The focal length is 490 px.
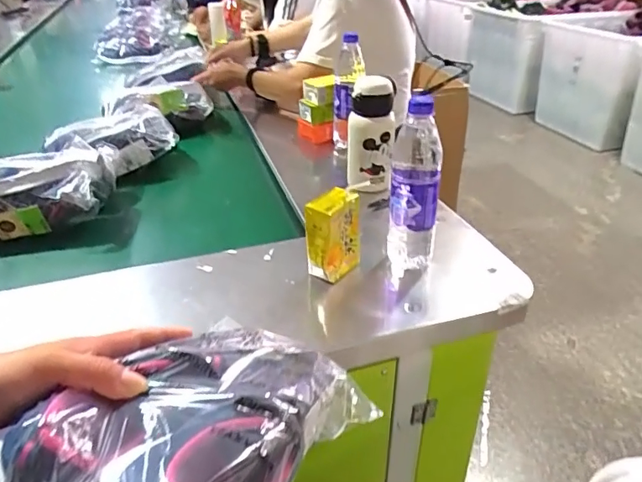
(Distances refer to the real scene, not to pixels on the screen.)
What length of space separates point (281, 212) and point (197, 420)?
58.9 cm

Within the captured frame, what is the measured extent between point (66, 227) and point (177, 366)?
586mm

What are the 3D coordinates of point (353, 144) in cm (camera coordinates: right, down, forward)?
(5.8, -16.9, 86.2)

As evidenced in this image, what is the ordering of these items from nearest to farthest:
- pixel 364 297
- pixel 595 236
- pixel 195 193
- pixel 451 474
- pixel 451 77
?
pixel 364 297, pixel 451 474, pixel 195 193, pixel 451 77, pixel 595 236

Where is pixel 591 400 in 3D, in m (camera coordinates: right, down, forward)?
(0.760, 0.450, 1.373)

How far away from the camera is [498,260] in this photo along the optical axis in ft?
2.273

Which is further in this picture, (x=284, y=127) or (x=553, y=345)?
(x=553, y=345)

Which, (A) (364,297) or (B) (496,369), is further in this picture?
(B) (496,369)

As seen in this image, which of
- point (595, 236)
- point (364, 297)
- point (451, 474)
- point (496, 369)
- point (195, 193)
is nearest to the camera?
point (364, 297)

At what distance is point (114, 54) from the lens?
186.5 centimetres

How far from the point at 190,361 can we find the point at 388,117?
23.08 inches

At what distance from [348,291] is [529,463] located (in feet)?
2.903

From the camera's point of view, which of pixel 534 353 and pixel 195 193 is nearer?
pixel 195 193

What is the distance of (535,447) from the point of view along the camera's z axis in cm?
124.9

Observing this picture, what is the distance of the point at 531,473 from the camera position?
1.187 meters

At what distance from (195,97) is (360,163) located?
0.539m

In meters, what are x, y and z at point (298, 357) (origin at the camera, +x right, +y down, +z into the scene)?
(-0.019, 0.099, 0.421)

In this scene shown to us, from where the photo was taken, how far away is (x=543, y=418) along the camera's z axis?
1.316m

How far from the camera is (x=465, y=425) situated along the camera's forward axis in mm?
769

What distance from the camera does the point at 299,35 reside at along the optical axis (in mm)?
1814

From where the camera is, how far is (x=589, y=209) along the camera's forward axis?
2.342m

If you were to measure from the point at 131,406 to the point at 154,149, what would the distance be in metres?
0.758

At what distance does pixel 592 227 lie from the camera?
219.5 cm
